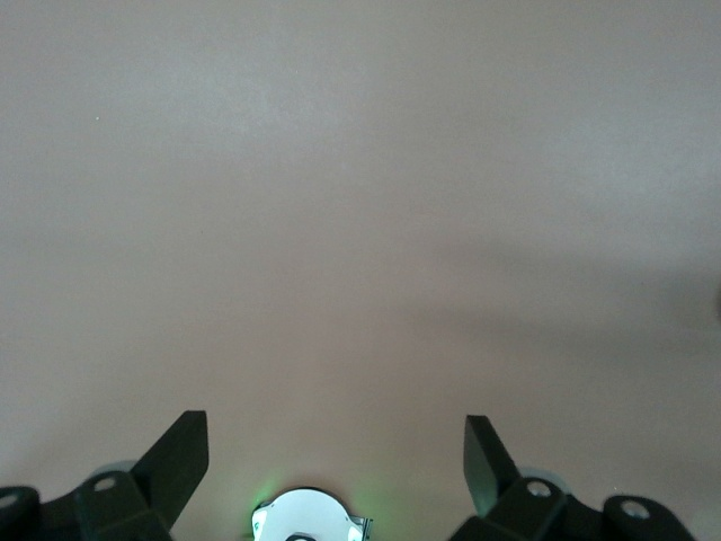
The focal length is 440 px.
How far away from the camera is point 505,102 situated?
22.70 inches

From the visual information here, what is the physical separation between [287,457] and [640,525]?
0.69 meters

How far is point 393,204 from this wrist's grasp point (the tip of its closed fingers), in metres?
0.48

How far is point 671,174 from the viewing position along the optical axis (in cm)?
58.7

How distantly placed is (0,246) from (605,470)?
0.99 m

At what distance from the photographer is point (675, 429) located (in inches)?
26.28

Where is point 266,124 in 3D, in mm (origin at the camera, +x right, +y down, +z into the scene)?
(-134, -206, 596)

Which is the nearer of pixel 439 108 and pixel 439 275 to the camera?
pixel 439 108

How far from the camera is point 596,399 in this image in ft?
2.17

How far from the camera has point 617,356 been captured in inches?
25.44

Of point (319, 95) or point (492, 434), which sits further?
point (319, 95)

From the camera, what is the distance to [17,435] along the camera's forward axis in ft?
2.36

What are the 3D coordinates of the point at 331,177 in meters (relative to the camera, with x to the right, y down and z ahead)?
(-0.045, -0.136, 0.607)

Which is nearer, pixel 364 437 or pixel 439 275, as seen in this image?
pixel 439 275

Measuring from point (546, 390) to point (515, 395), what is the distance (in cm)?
4.8

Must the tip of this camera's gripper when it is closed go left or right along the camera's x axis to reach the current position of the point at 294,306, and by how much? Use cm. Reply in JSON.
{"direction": "left", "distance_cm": 9.3}

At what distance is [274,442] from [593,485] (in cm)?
51.7

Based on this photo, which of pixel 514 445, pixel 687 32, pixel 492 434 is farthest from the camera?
pixel 514 445

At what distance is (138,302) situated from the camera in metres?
0.66

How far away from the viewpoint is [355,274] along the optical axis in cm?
63.6

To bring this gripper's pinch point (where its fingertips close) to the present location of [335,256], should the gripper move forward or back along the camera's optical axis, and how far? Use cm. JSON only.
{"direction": "forward", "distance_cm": 46.7}

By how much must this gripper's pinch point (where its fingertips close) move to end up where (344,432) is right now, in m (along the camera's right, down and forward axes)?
(-0.021, 0.187, 0.529)

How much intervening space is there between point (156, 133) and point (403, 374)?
499 mm

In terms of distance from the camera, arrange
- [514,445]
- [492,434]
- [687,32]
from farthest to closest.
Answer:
1. [514,445]
2. [687,32]
3. [492,434]

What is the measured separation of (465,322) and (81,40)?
0.66 m

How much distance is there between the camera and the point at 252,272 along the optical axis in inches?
25.27

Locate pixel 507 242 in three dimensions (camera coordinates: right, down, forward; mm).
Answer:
(203, -46, 617)
